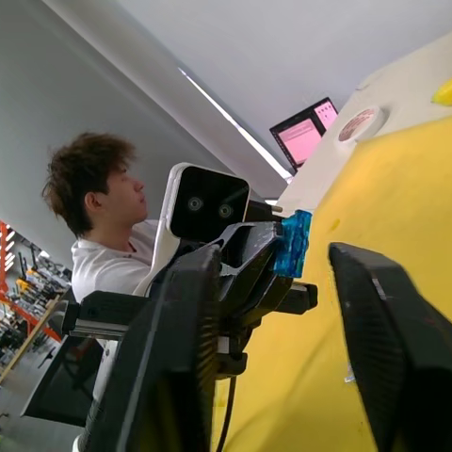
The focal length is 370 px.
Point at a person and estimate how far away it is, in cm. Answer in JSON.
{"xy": [104, 217], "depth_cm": 89.2}
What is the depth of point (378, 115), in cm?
67.8
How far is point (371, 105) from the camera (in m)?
0.758
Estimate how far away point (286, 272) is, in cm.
11.8
